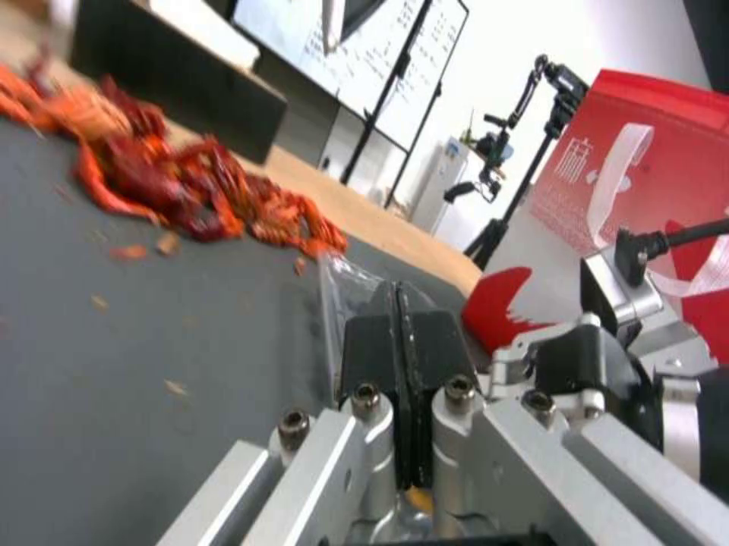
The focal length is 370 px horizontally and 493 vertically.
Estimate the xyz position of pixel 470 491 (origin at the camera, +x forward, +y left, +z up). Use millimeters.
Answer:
(91, -26, -40)

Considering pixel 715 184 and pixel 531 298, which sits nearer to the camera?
pixel 715 184

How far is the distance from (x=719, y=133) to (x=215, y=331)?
424 mm

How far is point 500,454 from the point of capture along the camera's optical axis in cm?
7.7

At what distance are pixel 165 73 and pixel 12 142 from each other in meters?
0.214

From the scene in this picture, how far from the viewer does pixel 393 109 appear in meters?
2.693

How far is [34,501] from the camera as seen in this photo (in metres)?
0.113

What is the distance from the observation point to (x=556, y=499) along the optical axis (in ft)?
0.206

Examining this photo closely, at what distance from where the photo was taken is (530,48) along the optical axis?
3.035 m

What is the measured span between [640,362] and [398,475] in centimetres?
13.5

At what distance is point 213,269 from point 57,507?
15.4 centimetres

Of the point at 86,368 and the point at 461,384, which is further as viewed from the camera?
the point at 86,368

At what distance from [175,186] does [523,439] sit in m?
0.262

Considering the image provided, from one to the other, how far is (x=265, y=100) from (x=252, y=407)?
37.5 cm

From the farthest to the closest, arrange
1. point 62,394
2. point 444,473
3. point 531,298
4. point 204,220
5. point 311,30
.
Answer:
point 311,30, point 531,298, point 204,220, point 62,394, point 444,473

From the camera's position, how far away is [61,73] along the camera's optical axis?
14.35 inches

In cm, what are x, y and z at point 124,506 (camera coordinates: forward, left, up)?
(12.5, 8.2, -6.0)

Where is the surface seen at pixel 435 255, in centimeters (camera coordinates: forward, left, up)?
(75.6, -14.6, 3.0)

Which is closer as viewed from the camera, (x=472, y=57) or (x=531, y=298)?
(x=531, y=298)

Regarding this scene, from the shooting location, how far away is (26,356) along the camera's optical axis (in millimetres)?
142

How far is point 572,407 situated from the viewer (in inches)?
6.13

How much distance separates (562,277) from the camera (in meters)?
0.410

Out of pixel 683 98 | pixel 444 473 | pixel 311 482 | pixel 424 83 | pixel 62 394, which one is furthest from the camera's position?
pixel 424 83
